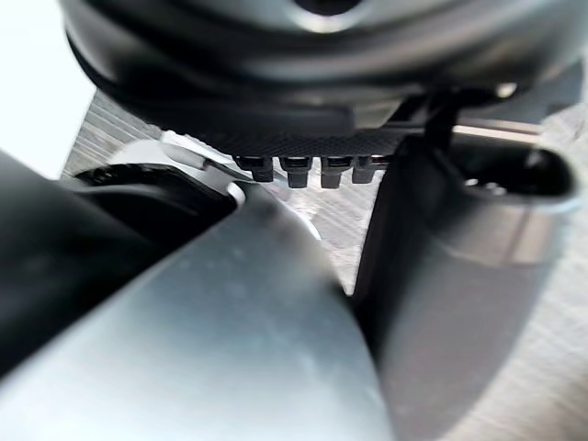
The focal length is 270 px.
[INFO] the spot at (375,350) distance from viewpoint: 0.062 metres.
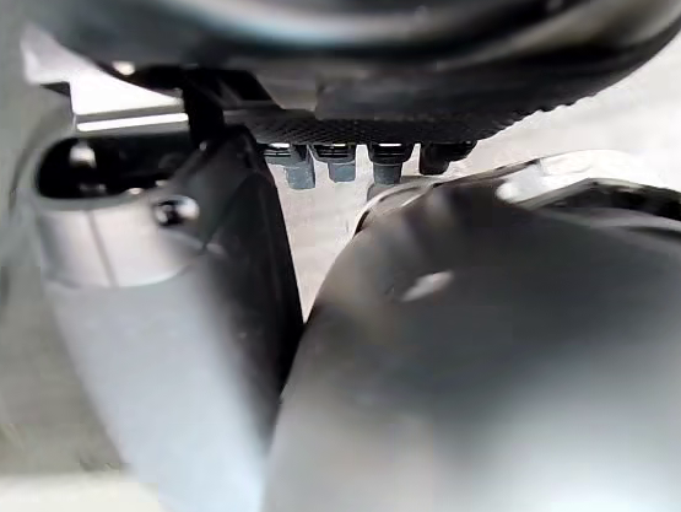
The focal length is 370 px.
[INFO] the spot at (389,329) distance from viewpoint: 0.066 metres.
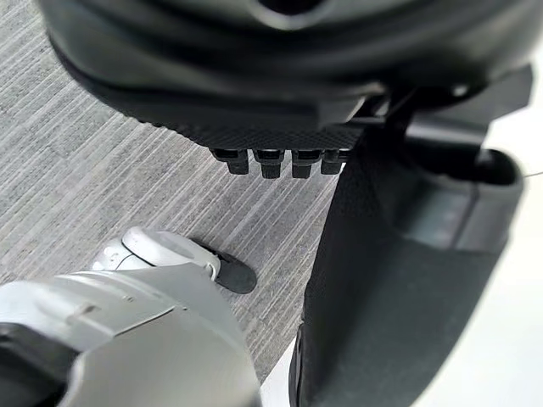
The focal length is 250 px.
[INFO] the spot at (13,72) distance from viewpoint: 0.514 metres.
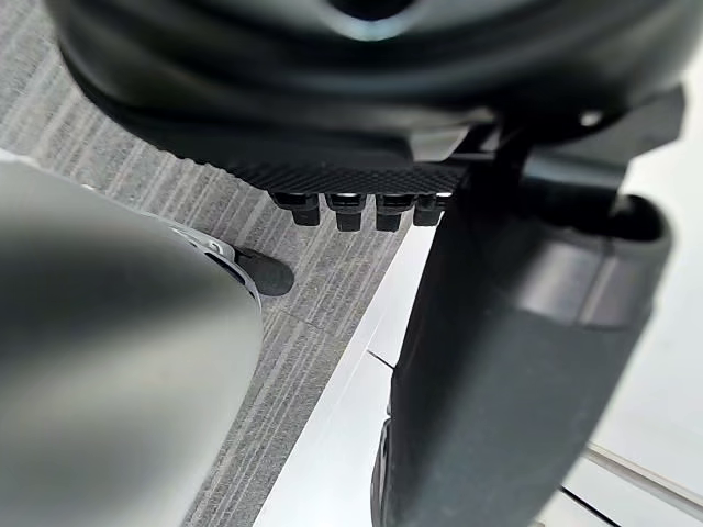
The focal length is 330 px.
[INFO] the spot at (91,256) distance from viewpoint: 0.130 metres.
